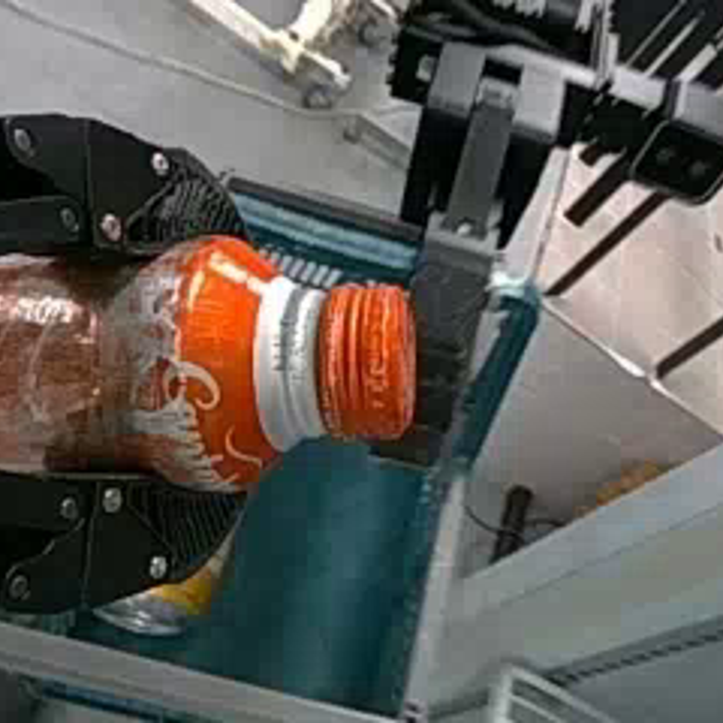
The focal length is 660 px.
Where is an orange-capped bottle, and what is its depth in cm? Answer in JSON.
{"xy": [158, 363], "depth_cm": 12.5}
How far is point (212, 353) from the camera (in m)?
0.126
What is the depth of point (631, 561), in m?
0.374
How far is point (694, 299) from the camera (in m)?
1.604
